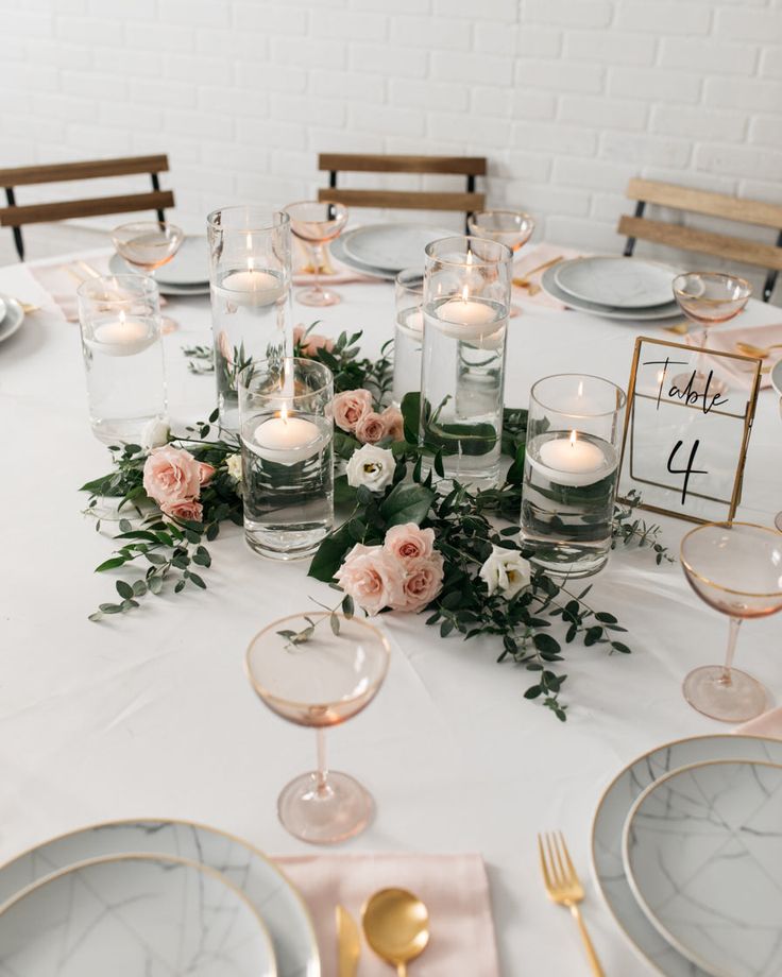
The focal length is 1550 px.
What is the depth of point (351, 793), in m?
1.332
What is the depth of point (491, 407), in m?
1.658
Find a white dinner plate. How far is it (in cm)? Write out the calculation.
Location: (606, 309)
Endpoints: (541, 287), (680, 315)
Apparent span = sqrt((680 - 541)^2 + (315 - 287)^2) = 142 px
Actual span: about 19.9 cm
Depth = focal length * actual span / apparent span = 1550 * 19.9 / 142 = 217.2 cm
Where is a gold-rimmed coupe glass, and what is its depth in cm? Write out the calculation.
Location: (320, 701)
Endpoints: (313, 614), (326, 843)
Apparent span = sqrt((326 - 313)^2 + (843 - 614)^2) = 229 px
Actual span: about 19.1 cm
Depth = focal length * actual span / apparent span = 1550 * 19.1 / 229 = 129.3 cm
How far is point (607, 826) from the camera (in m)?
1.279
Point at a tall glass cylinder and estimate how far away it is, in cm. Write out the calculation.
Location: (465, 356)
Endpoints: (463, 483), (465, 237)
Apparent span = sqrt((465 - 463)^2 + (483 - 237)^2) = 246 px
Actual span: about 26.2 cm
Depth = focal length * actual span / apparent span = 1550 * 26.2 / 246 = 165.1 cm
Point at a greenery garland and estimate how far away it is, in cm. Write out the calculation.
Location: (371, 523)
Endpoints: (86, 484), (668, 556)
Apparent span = sqrt((668 - 86)^2 + (556 - 484)^2) = 586 px
Actual span: about 59.3 cm
Depth = focal length * actual span / apparent span = 1550 * 59.3 / 586 = 156.9 cm
